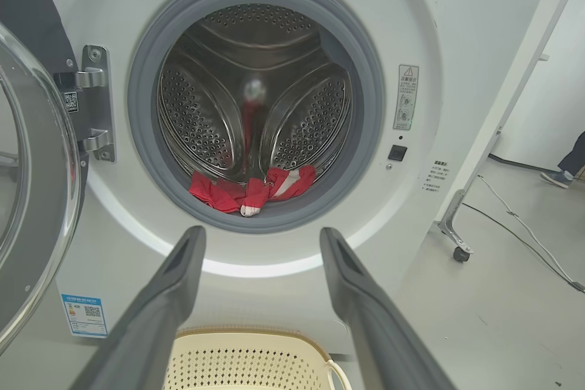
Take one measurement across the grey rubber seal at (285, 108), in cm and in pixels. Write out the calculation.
Physical size ≈ 31.1 cm
Edges: (128, 108), (383, 108)
Size in pixels = 383 − 128 = 255 px
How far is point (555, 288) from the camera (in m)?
0.995
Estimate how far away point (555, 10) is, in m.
0.771
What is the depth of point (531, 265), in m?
1.105
